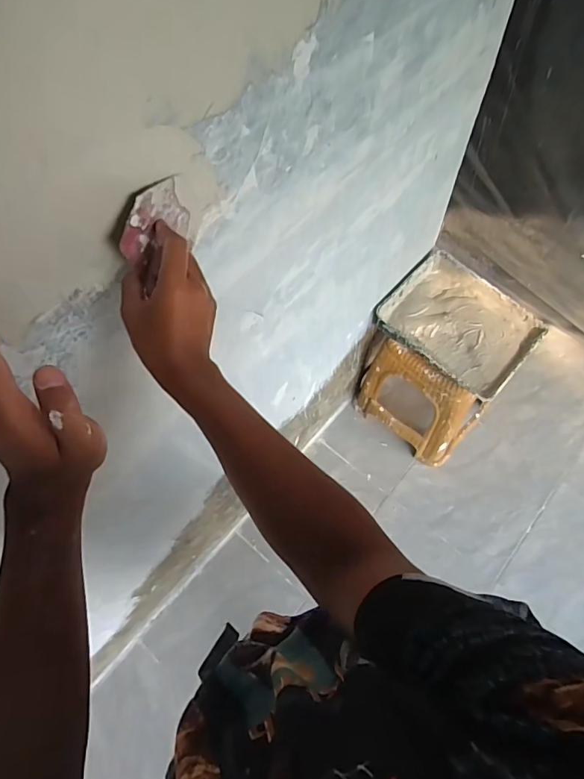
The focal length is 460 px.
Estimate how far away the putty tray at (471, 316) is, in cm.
120.0
